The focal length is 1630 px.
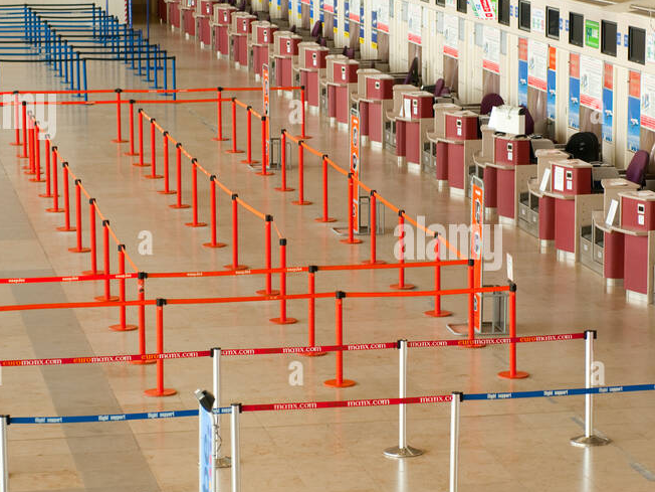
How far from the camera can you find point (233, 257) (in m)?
19.5

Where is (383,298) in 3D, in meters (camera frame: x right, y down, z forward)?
(0.62, 0.59, 18.23)

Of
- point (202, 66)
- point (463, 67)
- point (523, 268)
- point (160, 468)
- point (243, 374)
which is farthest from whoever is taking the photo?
point (202, 66)

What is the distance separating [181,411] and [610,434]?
360cm

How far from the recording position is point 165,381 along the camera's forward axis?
15.1 meters

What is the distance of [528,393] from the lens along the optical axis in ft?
39.7

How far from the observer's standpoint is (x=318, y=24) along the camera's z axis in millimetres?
34814

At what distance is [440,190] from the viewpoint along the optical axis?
23.9 meters

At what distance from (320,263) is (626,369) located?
17.2ft

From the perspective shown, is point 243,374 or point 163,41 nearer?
point 243,374

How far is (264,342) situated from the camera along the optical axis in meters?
16.4

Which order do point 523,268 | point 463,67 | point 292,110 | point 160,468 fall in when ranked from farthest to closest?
point 292,110 > point 463,67 > point 523,268 > point 160,468

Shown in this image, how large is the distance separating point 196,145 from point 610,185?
10.7m

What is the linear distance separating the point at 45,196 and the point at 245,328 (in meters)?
7.67

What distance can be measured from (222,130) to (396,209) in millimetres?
8730

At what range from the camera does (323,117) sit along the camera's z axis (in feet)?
101

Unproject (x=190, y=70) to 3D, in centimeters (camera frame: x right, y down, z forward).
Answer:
(-308, -394, 3720)

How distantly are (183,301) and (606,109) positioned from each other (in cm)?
867

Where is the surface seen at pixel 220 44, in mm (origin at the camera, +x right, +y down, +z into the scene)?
(-2592, -4890, 40109)

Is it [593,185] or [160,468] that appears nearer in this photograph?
[160,468]

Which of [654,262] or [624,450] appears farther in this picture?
[654,262]

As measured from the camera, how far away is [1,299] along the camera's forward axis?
18.2 metres

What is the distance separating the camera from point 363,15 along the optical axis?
31.9m
